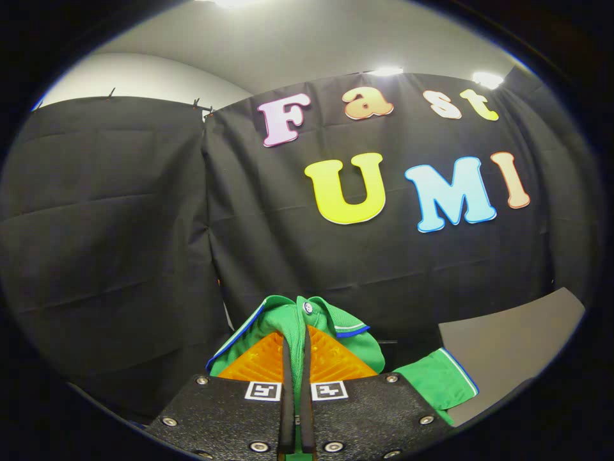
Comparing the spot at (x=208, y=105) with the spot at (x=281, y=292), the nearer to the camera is the spot at (x=281, y=292).
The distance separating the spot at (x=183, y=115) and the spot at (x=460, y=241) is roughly 151 centimeters.
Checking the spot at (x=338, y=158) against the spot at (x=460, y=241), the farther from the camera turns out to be the spot at (x=338, y=158).
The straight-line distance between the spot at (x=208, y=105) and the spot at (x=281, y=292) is 149 centimeters.
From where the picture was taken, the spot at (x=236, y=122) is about 91 centimeters away.
